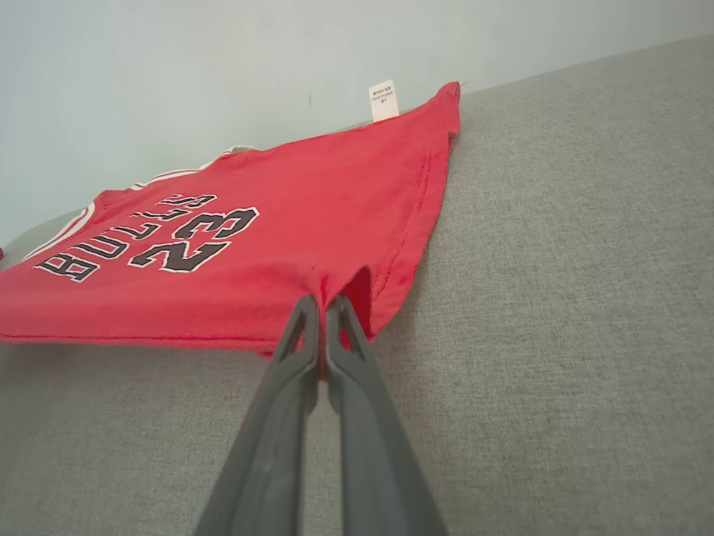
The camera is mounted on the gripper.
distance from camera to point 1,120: 631 mm
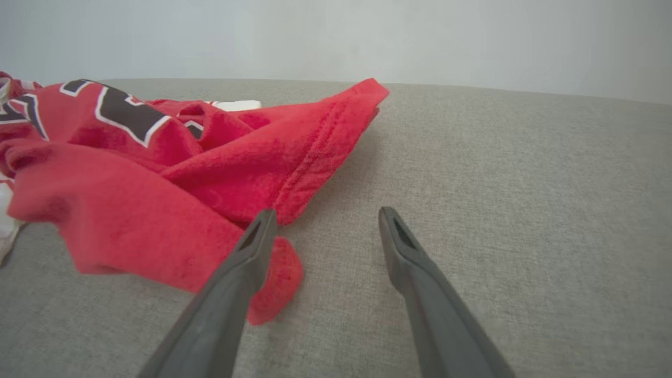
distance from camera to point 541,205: 159 mm
